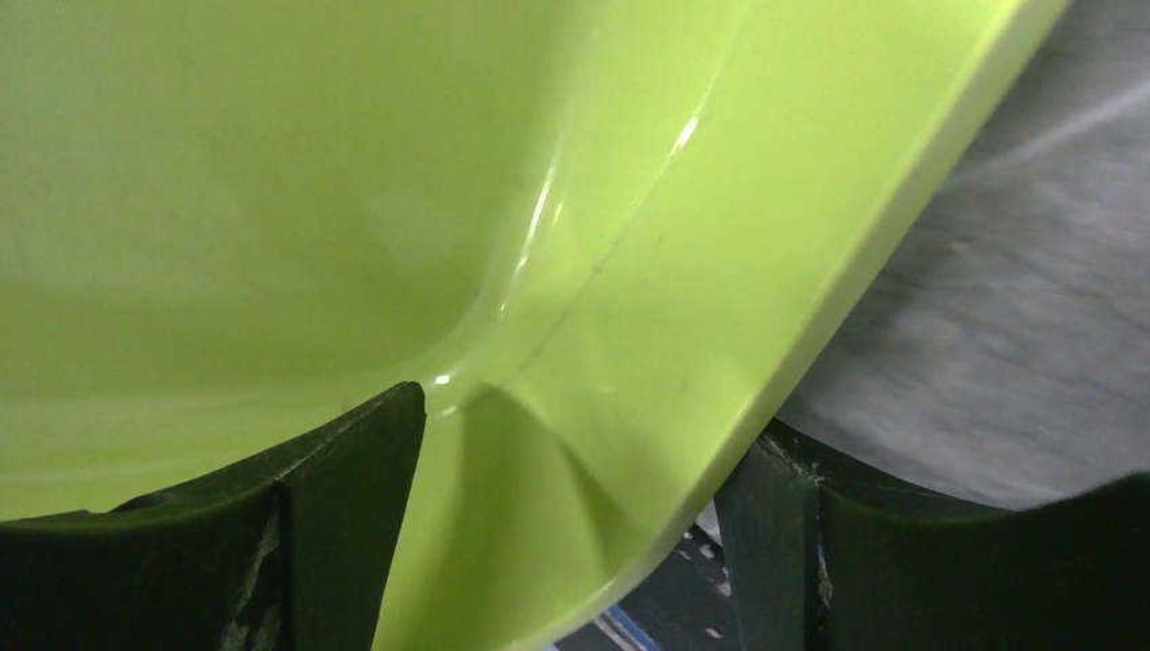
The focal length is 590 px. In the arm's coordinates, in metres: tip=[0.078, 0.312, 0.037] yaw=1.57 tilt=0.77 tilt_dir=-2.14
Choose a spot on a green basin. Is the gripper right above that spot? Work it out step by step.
Green basin: at (556, 206)
Where the gripper would land: (563, 396)
Gap right in the image ≈ -0.017 m
Gap up in the image ≈ 0.041 m
Image right, in the arm's axes = (cos(yaw), sin(yaw)) = (cos(1.57), sin(1.57)) = (0.001, 1.000)
Image up, in the arm's axes = (-sin(yaw), cos(yaw)) = (-1.000, 0.001)
Move = gap right × image right + gap up × image up = -0.017 × (0.001, 1.000) + 0.041 × (-1.000, 0.001) = (-0.041, -0.017) m
Goal = tip + move = (0.078, 0.312) + (-0.041, -0.017) = (0.037, 0.295) m
Length of the move = √((-0.041)² + (-0.017)²) = 0.044 m
Lined up (within 0.02 m)? 0.044 ≥ 0.02, so no
